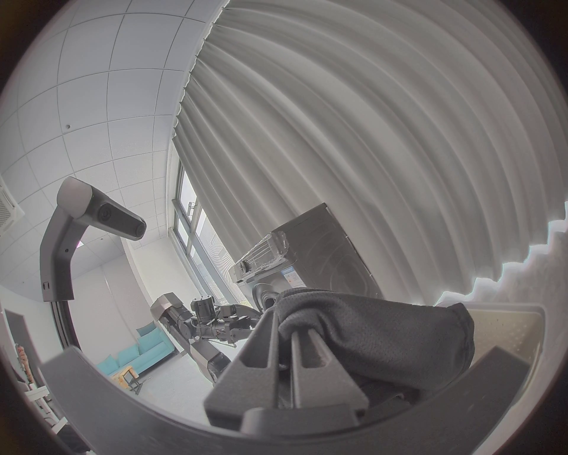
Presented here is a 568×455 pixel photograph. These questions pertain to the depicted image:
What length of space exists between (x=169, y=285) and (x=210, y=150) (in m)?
3.60

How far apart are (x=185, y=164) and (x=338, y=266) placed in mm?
1969

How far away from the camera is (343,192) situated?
74.7cm

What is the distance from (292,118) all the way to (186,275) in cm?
423.3

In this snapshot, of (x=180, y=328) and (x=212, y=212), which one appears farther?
(x=212, y=212)

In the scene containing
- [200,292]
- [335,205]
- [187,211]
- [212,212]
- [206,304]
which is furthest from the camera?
[200,292]

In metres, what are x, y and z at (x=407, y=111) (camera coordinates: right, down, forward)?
(0.481, -0.455, 0.408)

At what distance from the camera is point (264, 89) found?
0.77 metres

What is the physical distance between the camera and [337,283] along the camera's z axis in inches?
21.91

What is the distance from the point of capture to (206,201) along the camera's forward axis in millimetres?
1557

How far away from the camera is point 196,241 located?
2918mm

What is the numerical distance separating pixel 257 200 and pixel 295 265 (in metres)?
0.78

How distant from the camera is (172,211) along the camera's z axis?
3.19 meters

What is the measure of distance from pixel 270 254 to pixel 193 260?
401.6 centimetres

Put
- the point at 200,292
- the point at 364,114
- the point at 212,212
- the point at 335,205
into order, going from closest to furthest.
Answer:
the point at 364,114 < the point at 335,205 < the point at 212,212 < the point at 200,292

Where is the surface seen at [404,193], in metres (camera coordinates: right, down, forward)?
(0.547, -0.154, 0.580)

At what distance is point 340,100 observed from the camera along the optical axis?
557mm

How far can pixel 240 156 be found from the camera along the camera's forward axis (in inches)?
43.30

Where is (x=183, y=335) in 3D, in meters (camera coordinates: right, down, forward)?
(-0.297, 0.318, 0.343)

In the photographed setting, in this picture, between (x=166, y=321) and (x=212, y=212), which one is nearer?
(x=166, y=321)

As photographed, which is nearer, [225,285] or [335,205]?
[335,205]

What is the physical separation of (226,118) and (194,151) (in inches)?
25.34

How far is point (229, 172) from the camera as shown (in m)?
1.20
